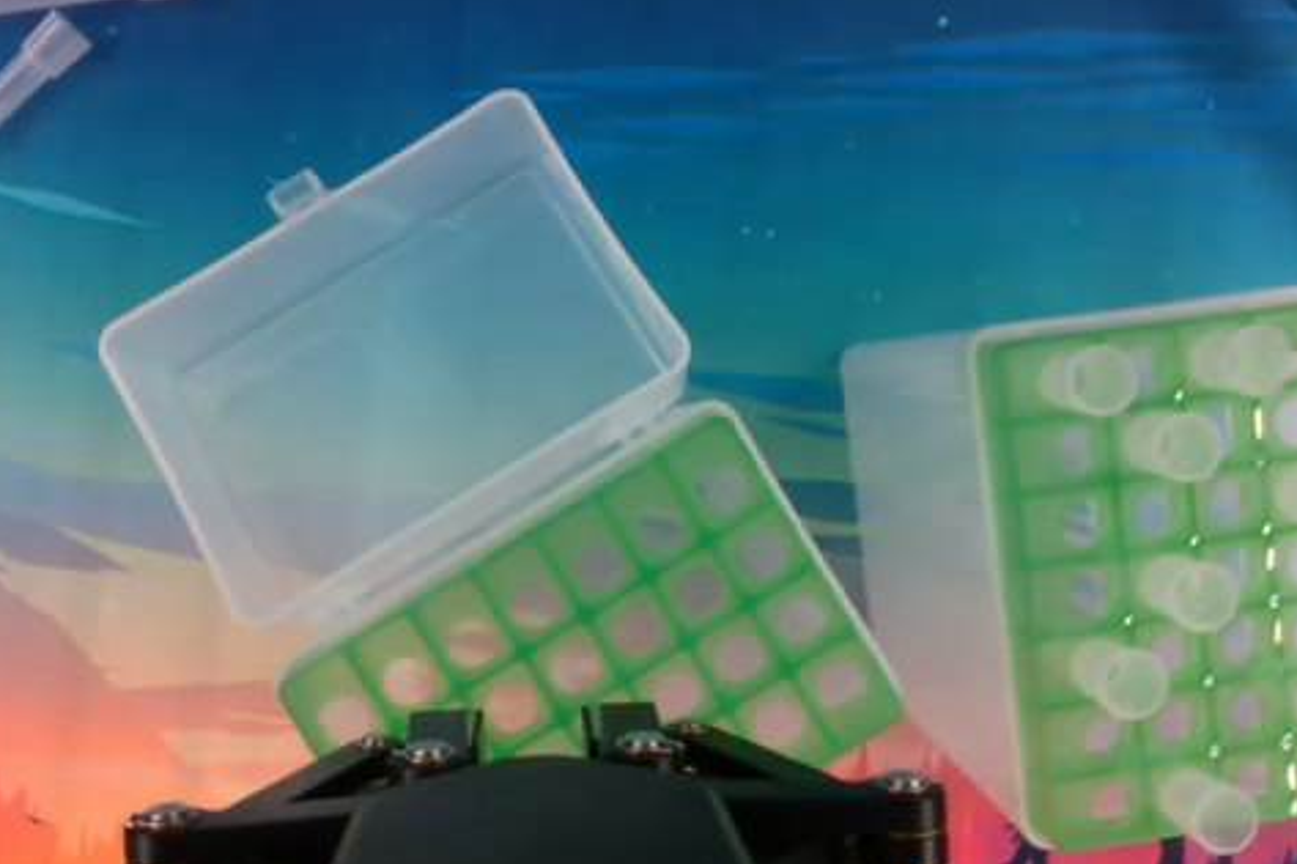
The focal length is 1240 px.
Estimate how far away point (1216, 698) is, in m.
0.291
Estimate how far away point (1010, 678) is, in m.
0.295
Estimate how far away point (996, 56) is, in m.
0.418
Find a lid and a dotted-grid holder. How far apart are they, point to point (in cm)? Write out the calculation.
Lid: pixel (423, 352), depth ~ 41.3 cm
Dotted-grid holder: pixel (1095, 517), depth ~ 28.8 cm
Offset across the image ~ 17.4 cm
Depth offset = 41.3 - 28.8 = 12.5 cm
Distance = sqrt(offset across the image**2 + depth offset**2) = sqrt(17.4**2 + 12.5**2) = 21.4 cm
